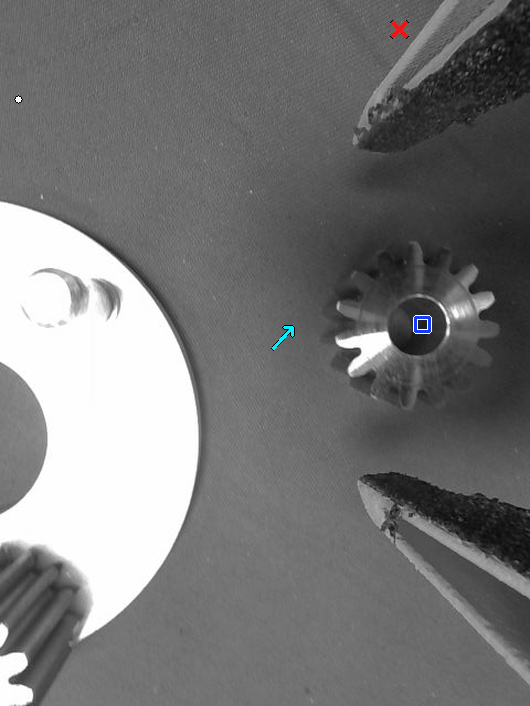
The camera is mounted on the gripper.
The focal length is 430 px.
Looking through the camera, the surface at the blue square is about 0.116 m away.
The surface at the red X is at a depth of 0.130 m.
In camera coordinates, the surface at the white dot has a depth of 0.131 m.
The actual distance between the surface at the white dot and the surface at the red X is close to 0.121 m.
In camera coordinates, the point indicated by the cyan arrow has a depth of 0.132 m.
